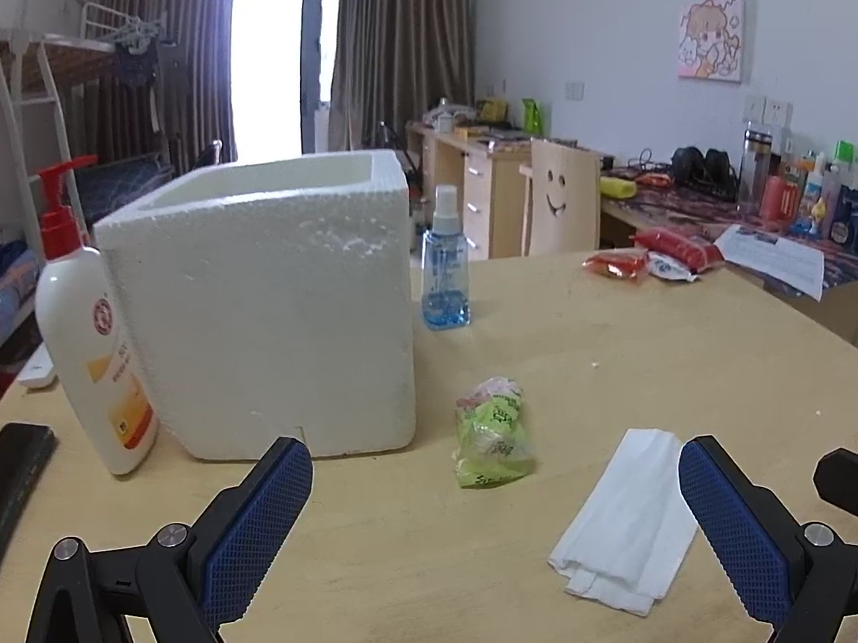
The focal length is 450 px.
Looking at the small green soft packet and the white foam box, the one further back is the small green soft packet.
